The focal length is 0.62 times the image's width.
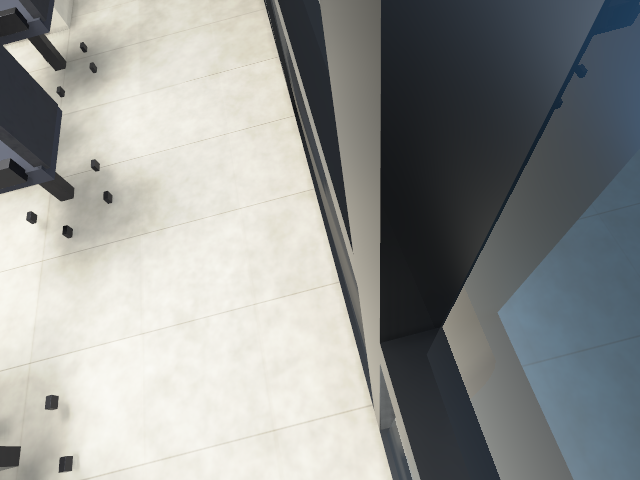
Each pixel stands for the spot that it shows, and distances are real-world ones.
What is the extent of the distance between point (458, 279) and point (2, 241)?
3.060 metres

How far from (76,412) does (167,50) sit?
8.439 ft

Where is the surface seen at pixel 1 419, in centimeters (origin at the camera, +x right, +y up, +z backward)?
(-154.9, -87.3, -196.6)

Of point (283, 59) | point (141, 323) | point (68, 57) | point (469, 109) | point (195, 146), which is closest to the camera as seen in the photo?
point (469, 109)

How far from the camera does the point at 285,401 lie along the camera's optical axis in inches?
72.19

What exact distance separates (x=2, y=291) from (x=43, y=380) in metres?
0.650

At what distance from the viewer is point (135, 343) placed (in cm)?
205.5

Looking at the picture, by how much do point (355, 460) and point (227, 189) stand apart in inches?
62.72

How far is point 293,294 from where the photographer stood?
206.5cm

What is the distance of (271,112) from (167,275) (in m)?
1.244

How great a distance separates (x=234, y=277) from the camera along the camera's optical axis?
2153mm

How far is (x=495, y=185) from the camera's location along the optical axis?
9.0 centimetres

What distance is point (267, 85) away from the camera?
109.94 inches

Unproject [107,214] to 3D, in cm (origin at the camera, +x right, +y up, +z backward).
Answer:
(-129.2, 15.5, -245.9)

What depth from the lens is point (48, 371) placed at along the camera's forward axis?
6.716 ft

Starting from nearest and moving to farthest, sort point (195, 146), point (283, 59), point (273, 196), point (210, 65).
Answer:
point (283, 59) → point (273, 196) → point (195, 146) → point (210, 65)

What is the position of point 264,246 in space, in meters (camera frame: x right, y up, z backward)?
(-0.304, -0.036, -2.215)

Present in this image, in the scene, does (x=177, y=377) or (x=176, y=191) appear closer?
(x=177, y=377)

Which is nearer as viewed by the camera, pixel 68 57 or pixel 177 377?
pixel 177 377

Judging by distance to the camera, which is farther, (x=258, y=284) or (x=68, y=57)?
(x=68, y=57)

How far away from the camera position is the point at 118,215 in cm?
244.4

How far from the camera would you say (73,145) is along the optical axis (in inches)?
109.10

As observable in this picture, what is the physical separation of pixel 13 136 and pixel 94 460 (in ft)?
4.848
